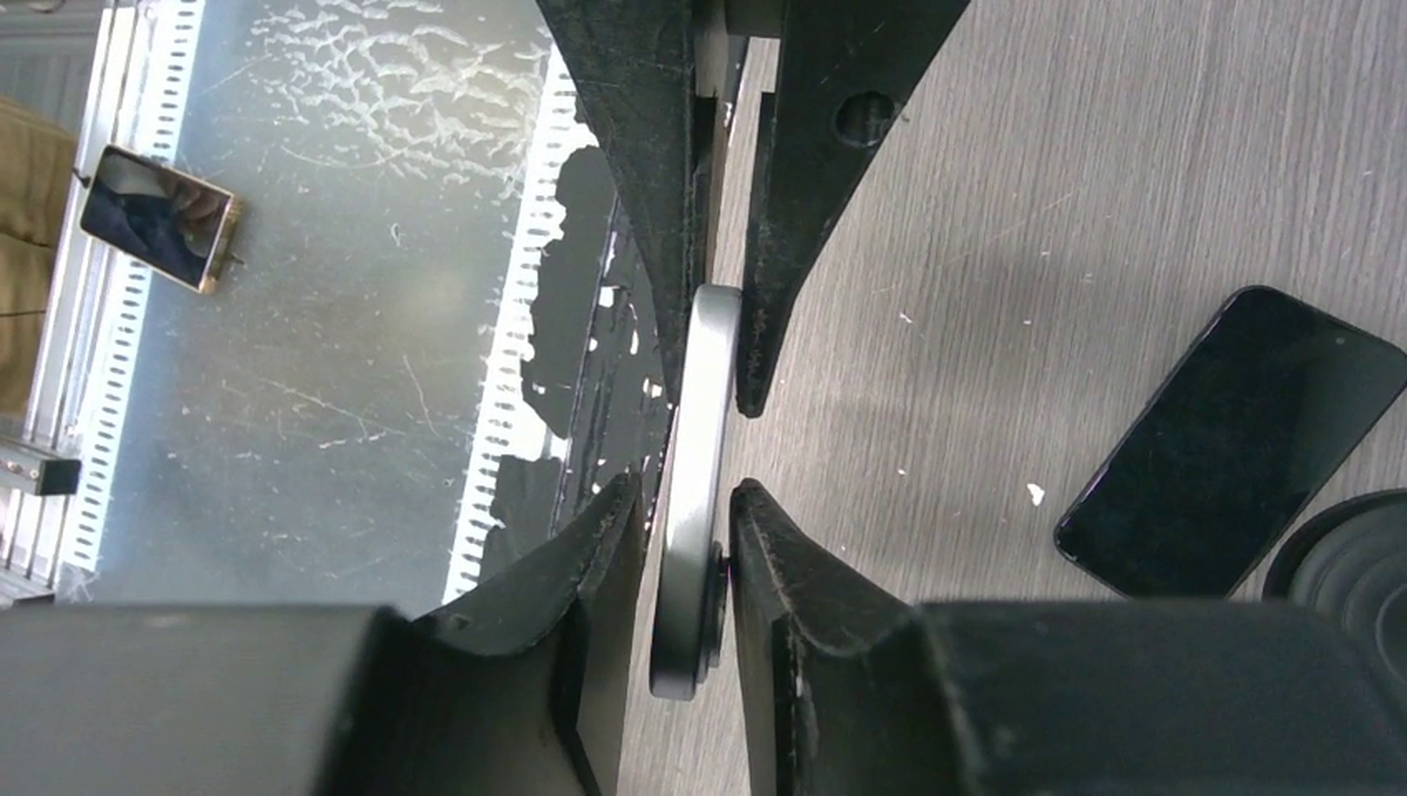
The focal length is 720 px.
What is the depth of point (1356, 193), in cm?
30.7
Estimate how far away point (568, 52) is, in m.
0.093
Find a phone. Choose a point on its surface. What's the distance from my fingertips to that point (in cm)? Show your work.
Where the fingertips would meet: at (680, 494), depth: about 14.9 cm
Phone: at (1281, 385), depth: about 30.6 cm
Ahead = object depth - fingertip depth = 30.6 - 14.9 = 15.7 cm
Right of the fingertips: about 25.6 cm
Down from the fingertips: about -2.7 cm
Straight-line distance = sqrt(ahead^2 + right^2 + down^2) = sqrt(15.7^2 + 25.6^2 + (-2.7)^2) = 30.2 cm
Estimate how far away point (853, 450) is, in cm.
37.5
